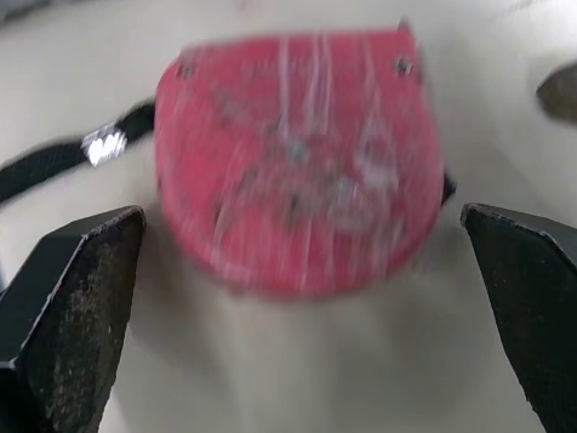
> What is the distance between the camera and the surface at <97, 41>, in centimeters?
about 12 centimeters
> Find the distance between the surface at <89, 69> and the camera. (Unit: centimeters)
about 12 centimeters
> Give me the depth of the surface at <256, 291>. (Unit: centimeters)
about 9 centimeters
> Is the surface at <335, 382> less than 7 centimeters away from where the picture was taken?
no
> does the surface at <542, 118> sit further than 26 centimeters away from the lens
no
